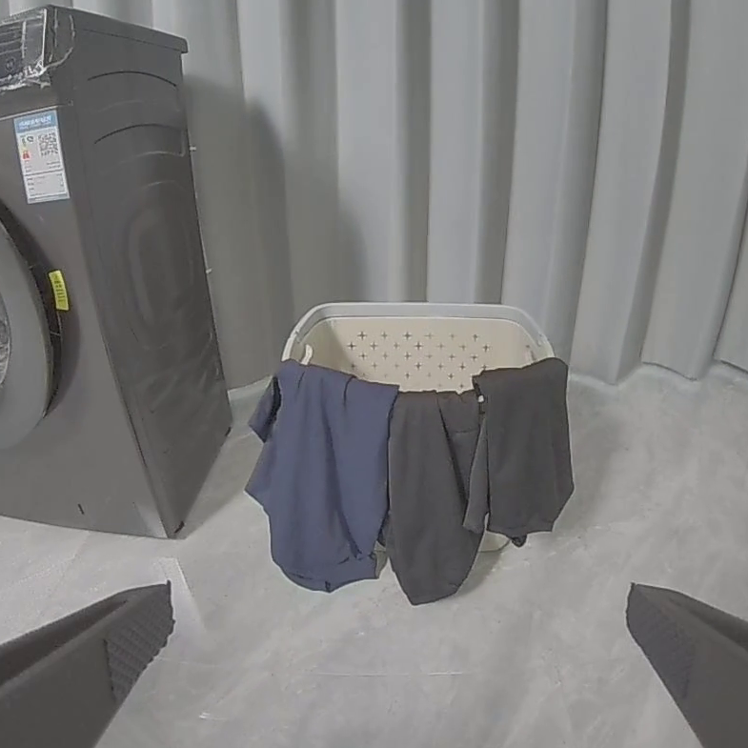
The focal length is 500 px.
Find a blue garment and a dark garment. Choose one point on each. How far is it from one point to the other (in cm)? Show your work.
Blue garment: at (319, 476), depth ~ 67.5 cm
Dark garment: at (433, 431), depth ~ 64.4 cm
Difference in the image plane ~ 17.0 cm
Depth difference = 67.5 - 64.4 = 3.1 cm
Total distance = sqrt(difference in the image plane**2 + depth difference**2) = sqrt(17.0**2 + 3.1**2) = 17.3 cm
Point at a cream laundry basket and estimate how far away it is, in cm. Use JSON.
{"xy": [414, 344], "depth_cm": 89.5}
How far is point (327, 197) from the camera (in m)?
1.103
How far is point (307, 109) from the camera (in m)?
0.991
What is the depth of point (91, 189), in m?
0.573
